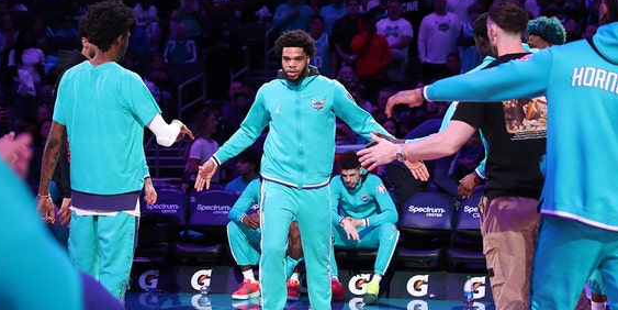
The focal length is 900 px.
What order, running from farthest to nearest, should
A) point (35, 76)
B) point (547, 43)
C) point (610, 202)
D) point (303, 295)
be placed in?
point (35, 76) > point (303, 295) > point (547, 43) > point (610, 202)

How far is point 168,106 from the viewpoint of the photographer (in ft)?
44.4

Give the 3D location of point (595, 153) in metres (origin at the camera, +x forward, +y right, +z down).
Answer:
(3.78, 1.20, -0.01)

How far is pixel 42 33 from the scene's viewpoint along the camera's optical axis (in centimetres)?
1567

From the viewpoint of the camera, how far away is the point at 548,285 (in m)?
3.88

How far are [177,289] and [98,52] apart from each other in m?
4.59

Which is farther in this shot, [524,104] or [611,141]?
[524,104]

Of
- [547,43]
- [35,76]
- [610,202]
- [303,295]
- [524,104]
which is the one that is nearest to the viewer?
[610,202]

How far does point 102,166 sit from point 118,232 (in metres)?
0.45

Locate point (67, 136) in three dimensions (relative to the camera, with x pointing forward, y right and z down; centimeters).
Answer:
(637, -172, -13)

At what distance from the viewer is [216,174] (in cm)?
1141

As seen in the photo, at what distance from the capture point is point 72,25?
15.9 m

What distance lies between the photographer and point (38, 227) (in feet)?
4.22

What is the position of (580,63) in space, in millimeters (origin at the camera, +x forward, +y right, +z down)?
(3855, 1159, -392)

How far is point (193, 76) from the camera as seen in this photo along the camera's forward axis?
1459 centimetres

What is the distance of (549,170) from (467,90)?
0.50 metres

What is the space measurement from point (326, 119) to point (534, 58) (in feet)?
12.2

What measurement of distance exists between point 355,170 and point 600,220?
232 inches

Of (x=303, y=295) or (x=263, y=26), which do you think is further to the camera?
(x=263, y=26)

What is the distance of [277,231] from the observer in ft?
24.3

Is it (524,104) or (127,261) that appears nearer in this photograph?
(524,104)

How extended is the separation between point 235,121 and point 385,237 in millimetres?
3542

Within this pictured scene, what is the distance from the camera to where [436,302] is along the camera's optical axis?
925cm
